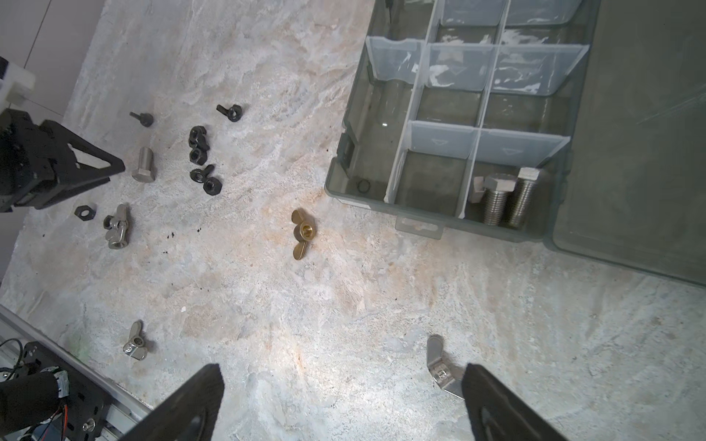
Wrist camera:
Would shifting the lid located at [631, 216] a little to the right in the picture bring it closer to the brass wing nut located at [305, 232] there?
no
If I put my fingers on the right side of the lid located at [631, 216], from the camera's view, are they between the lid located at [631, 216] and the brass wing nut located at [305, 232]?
no
